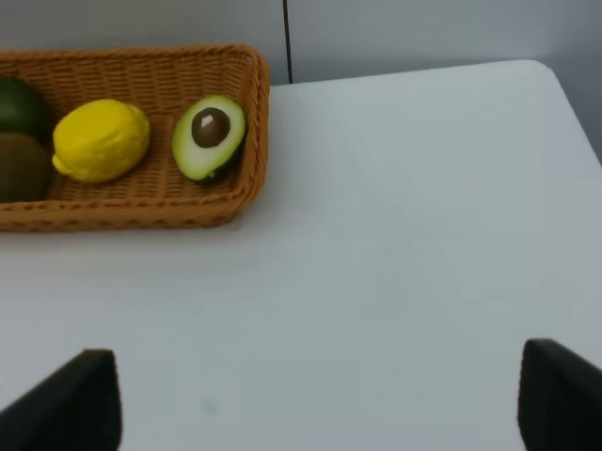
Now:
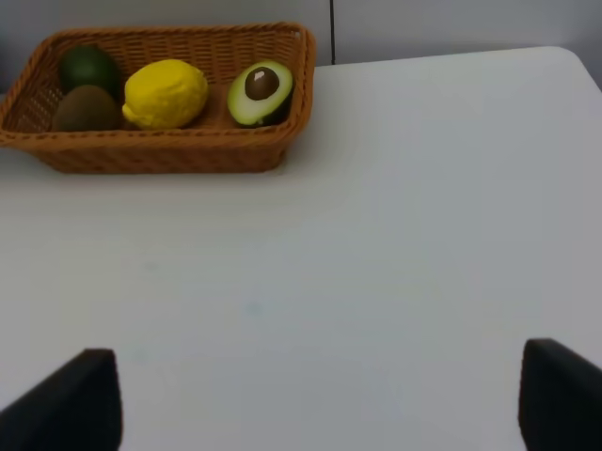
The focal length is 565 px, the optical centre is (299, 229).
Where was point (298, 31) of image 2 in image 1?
[249, 56]
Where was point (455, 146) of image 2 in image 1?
[424, 190]
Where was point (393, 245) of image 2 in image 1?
[360, 319]
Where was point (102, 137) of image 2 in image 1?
[29, 211]
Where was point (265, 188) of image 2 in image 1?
[220, 247]
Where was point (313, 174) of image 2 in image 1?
[272, 228]
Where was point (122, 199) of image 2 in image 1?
[60, 265]
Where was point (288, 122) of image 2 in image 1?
[241, 188]
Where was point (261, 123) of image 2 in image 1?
[212, 177]
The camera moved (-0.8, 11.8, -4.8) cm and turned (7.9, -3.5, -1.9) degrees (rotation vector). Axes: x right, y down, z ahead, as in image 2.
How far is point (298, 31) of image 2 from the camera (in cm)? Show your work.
In image 1: (249, 56)
Lens distortion: small
Without the rotation = (249, 56) rotated by (-7.9, 3.5, 1.9) degrees = (289, 138)
Shift in y = 138 - 31 = 107 px
Pixels from centre = 138 - 229 = -91 px
Depth = (focal length * move down - pixels from centre * move ahead) / shift = (565 * 11.8 - (-91) * (-4.8)) / 107 = (6667 - 436.8) / 107 = 6230.2 / 107 = 58.2 cm
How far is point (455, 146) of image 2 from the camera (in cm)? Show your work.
In image 1: (424, 190)
Lens distortion: small
Without the rotation = (424, 190) rotated by (-7.9, 3.5, 1.9) degrees = (461, 273)
Shift in y = 273 - 146 = 127 px
Pixels from centre = 273 - 229 = 44 px
Depth = (focal length * move down - pixels from centre * move ahead) / shift = (565 * 11.8 - 44 * (-4.8)) / 127 = (6667 - (-211.2)) / 127 = 6878.2 / 127 = 54.2 cm
